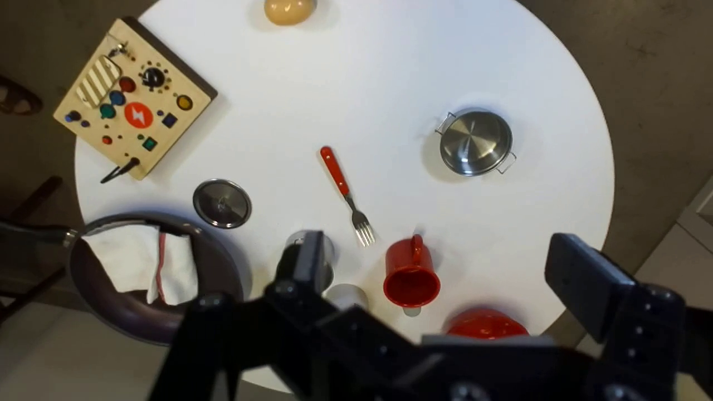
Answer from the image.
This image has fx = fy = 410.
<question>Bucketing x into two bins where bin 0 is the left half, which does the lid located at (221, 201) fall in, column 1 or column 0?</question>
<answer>column 0</answer>
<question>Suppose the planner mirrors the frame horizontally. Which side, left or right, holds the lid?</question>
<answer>right</answer>
